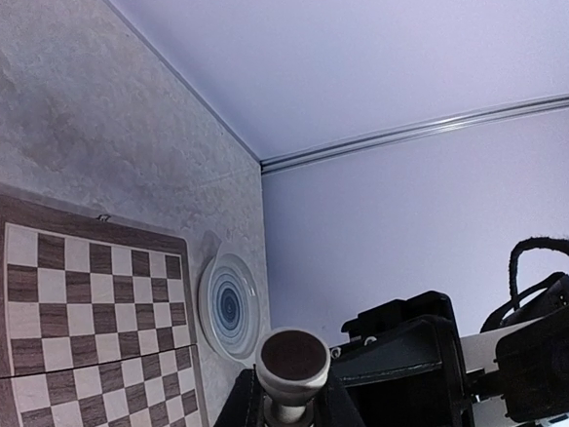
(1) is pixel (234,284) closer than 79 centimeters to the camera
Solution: Yes.
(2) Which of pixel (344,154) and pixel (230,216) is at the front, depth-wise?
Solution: Pixel (230,216).
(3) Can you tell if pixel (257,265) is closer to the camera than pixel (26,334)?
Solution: No.
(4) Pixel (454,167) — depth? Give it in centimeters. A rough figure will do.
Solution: 78 centimeters.
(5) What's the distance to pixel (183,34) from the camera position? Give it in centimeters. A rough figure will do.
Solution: 51 centimeters.
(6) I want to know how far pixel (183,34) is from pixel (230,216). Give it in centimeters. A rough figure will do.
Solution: 35 centimeters.
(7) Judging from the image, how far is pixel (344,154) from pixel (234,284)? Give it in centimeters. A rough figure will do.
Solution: 48 centimeters.
